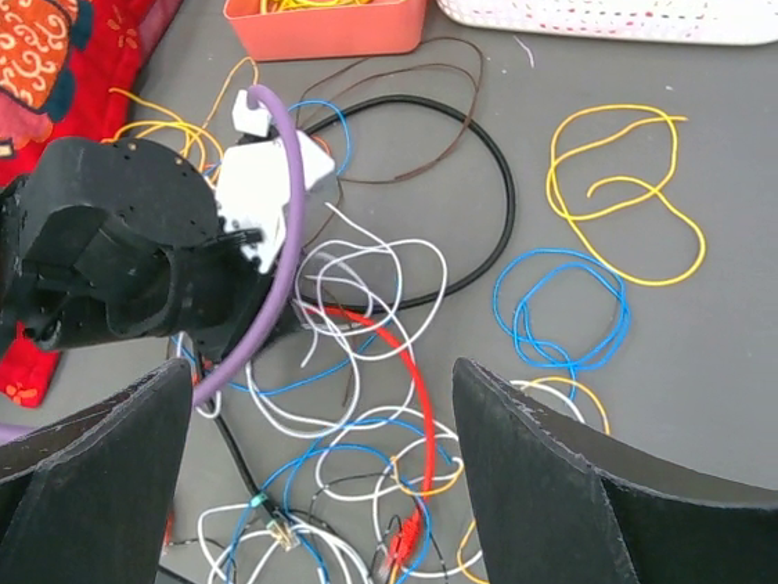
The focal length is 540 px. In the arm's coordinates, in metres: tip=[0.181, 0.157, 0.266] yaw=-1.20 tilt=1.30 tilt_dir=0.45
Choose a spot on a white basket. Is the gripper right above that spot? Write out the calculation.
White basket: at (720, 2)
Spot straight below the gripper: (424, 471)
Gap right in the picture ≈ 0.236 m
Gap up in the picture ≈ 0.303 m
Picture right, in the arm's axes = (cos(yaw), sin(yaw)) = (cos(-1.20), sin(-1.20)) = (0.362, -0.932)
Picture up, in the arm's axes = (-sin(yaw), cos(yaw)) = (0.932, 0.362)
Move = gap right × picture right + gap up × picture up = 0.236 × (0.362, -0.932) + 0.303 × (0.932, 0.362) = (0.368, -0.110) m
Target = tip + move = (0.181, 0.157) + (0.368, -0.110) = (0.549, 0.047) m
Length of the move = √(0.368² + (-0.110)²) = 0.384 m
Lined up (within 0.02 m)? 0.384 ≥ 0.02, so no
